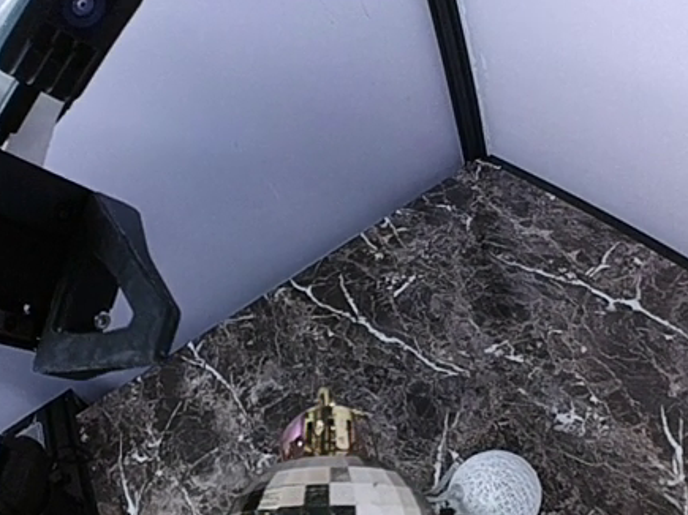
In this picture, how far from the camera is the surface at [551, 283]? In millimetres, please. 593
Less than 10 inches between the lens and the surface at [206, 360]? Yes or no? no
